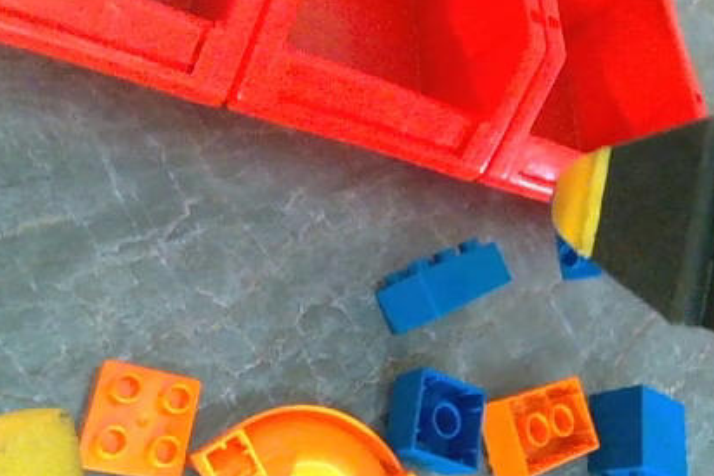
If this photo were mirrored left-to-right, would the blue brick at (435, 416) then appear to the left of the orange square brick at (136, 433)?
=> Yes
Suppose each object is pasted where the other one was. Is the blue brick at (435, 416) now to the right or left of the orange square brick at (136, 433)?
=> Left
